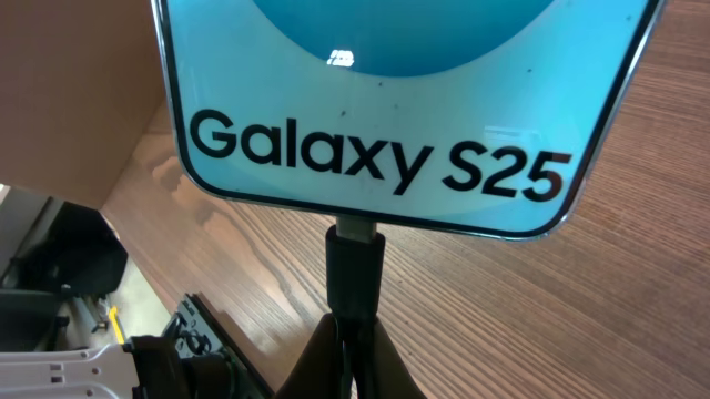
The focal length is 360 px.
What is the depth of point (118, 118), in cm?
71.9
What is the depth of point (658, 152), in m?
0.311
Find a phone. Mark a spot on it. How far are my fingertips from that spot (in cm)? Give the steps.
Where the fingertips would meet: pixel (350, 330), depth ≈ 9.5 cm
Phone: pixel (413, 112), depth ≈ 6.1 cm
Ahead = object depth - fingertip depth = 6.1 - 9.5 = -3.4 cm
Right of the fingertips ≈ 1.1 cm
Down from the fingertips ≈ -5.0 cm
Straight-line distance = √(ahead² + right² + down²) = √((-3.4)² + 1.1² + (-5.0)²) = 6.1 cm
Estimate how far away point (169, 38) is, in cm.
6.1
